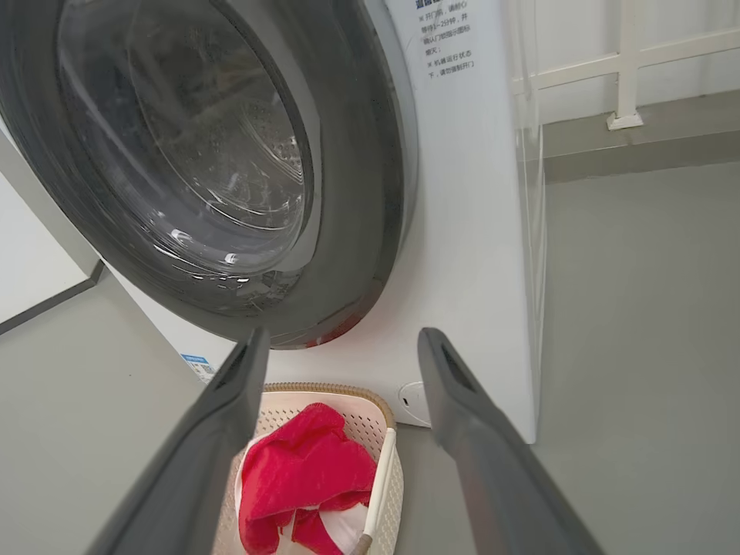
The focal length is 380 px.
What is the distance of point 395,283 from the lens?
389mm

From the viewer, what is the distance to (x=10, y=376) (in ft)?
3.613

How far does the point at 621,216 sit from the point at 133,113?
0.916 metres

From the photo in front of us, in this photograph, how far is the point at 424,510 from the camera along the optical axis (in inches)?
18.77

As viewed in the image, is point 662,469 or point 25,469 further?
point 25,469

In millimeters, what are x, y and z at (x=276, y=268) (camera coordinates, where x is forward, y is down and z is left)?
(404, -9, 102)

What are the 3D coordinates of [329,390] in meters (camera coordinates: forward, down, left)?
(0.500, 0.150, 0.055)

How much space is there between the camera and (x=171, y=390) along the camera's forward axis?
2.684ft

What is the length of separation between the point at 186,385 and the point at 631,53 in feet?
4.171

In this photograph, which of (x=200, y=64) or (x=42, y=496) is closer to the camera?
(x=200, y=64)

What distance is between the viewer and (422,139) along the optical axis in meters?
0.292

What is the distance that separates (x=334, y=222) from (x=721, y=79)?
3.976 feet

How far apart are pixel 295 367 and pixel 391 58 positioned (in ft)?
1.411

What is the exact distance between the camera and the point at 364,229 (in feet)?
1.019

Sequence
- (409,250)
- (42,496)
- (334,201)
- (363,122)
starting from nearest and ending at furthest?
(363,122) < (334,201) < (409,250) < (42,496)

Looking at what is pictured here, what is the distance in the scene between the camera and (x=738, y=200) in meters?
0.781

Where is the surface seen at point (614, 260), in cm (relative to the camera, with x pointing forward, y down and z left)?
(75.0, -3.2, -45.2)

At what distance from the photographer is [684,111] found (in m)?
0.986

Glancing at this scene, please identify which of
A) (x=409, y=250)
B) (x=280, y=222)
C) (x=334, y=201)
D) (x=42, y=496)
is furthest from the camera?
(x=42, y=496)

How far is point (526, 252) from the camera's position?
0.334 m

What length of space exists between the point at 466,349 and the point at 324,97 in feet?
0.943

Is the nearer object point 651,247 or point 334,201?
point 334,201

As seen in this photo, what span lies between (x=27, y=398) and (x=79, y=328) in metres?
0.322
